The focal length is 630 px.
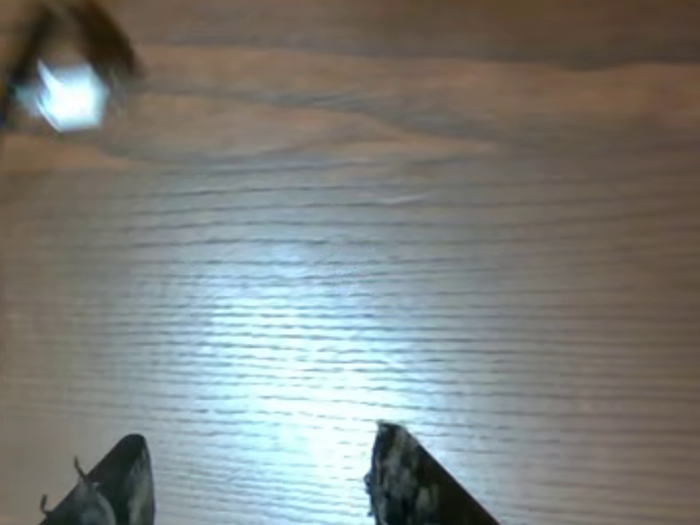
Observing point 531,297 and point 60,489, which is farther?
point 60,489

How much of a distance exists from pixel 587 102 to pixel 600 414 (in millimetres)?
94

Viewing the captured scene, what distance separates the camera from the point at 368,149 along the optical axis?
0.179 metres

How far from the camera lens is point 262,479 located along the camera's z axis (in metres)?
0.223

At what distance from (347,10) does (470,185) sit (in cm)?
5.8

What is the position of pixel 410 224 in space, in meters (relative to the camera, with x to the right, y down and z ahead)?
(0.017, -0.011, 0.186)

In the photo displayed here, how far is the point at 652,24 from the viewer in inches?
6.48

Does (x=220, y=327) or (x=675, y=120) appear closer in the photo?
(x=675, y=120)

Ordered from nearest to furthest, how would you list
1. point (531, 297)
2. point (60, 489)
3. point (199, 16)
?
1. point (199, 16)
2. point (531, 297)
3. point (60, 489)

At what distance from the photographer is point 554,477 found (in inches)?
8.35

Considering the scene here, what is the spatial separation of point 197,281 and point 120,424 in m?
0.068

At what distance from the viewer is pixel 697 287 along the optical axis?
18.7cm

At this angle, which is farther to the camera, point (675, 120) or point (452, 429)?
point (452, 429)

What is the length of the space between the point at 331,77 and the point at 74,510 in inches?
5.30

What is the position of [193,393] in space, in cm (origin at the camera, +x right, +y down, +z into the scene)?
(-5.5, 4.6, 21.3)

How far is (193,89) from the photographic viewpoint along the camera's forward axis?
0.578ft

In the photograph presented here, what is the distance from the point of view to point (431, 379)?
0.203 metres

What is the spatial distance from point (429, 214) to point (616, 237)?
0.050 m

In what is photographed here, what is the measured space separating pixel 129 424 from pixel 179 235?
0.257 feet

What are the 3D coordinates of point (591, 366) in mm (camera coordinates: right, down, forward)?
(70, 31, 197)

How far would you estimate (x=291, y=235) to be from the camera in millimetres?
190

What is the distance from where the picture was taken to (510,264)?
0.188 metres

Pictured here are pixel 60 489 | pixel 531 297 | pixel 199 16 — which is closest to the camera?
pixel 199 16
